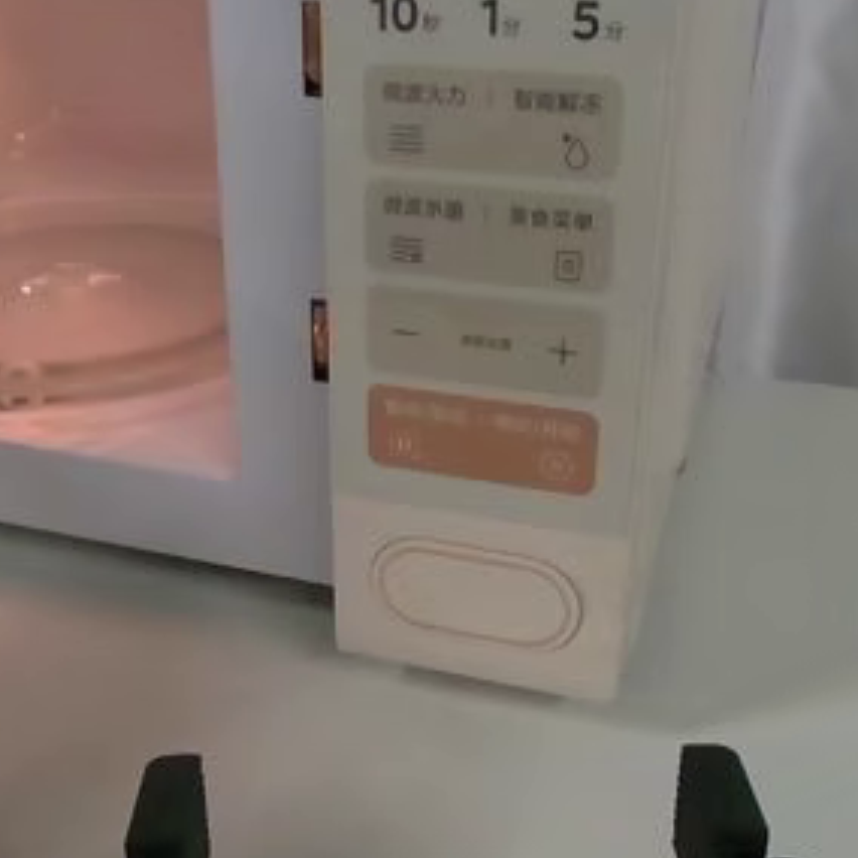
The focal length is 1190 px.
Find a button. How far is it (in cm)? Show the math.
Pixel: (442, 587)
Endpoints: (371, 573), (582, 613)
Span in pixels = sqrt((582 - 371)^2 + (613 - 573)^2) = 215 px
Actual span ≈ 5.7 cm
Distance from the camera = focal length * actual span / span in pixels = 1190 * 5.7 / 215 = 31.5 cm
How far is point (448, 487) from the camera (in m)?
0.30
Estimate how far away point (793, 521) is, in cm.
43.0
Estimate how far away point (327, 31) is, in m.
0.27
